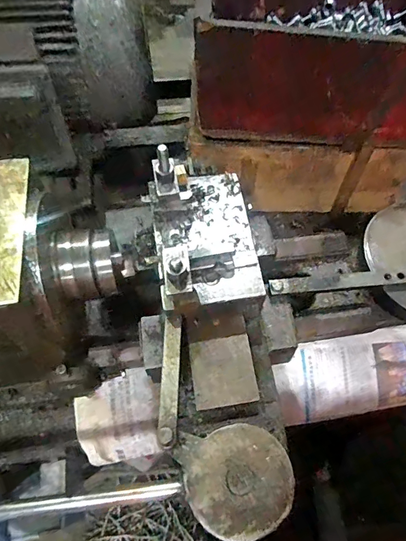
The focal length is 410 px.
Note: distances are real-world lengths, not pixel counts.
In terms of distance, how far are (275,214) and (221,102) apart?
9.32 inches

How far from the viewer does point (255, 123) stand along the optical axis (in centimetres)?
57.7

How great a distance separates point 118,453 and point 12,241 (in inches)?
13.99

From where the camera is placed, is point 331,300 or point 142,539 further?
point 142,539

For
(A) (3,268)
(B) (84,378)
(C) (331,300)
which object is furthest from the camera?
(C) (331,300)

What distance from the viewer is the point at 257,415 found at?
43.0cm

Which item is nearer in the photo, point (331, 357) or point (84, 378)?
point (84, 378)

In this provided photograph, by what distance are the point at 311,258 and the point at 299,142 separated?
174 mm

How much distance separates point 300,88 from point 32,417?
0.568 meters

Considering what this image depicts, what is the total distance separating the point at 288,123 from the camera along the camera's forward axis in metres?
0.573

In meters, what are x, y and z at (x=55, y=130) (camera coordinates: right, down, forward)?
(-0.194, -0.185, 0.572)

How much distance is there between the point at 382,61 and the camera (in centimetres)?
47.9

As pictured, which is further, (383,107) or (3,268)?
(383,107)

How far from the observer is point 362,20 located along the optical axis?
60.1 cm

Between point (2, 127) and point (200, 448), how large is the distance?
45.7 cm

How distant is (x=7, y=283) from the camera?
0.341 meters

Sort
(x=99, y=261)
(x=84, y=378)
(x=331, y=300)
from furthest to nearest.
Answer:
1. (x=331, y=300)
2. (x=84, y=378)
3. (x=99, y=261)

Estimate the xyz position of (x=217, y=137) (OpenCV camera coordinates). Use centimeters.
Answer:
(2.3, -19.1, 59.6)

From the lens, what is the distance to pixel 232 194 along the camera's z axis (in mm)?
512

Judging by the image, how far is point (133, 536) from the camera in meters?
1.071

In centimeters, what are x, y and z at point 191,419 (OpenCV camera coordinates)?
(-1.1, 16.0, 43.0)

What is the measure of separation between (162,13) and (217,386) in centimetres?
98.4

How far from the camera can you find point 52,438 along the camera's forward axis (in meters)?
0.569
